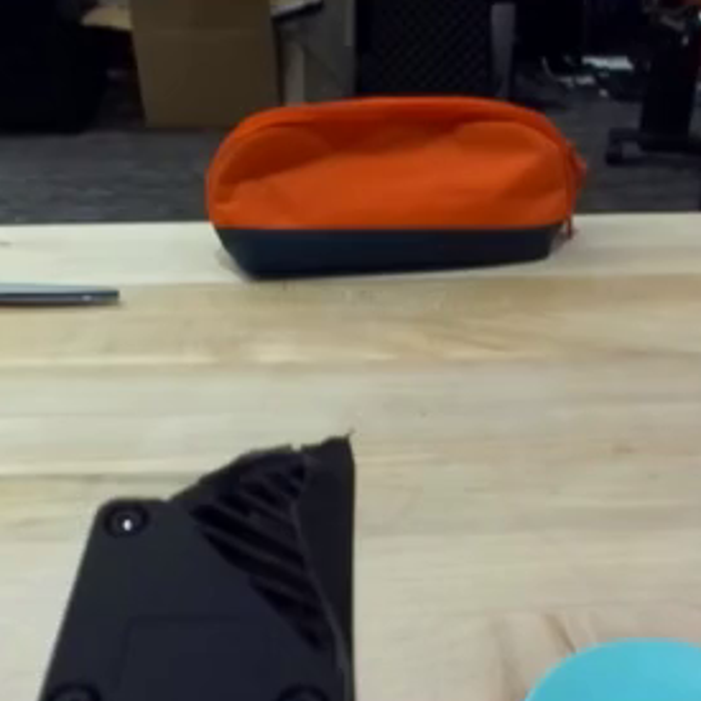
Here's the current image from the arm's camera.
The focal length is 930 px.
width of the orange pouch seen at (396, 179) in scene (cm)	10.7
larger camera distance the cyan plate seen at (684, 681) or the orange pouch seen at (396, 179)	orange pouch
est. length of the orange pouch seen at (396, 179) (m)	0.244
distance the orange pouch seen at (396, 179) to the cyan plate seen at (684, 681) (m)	0.352
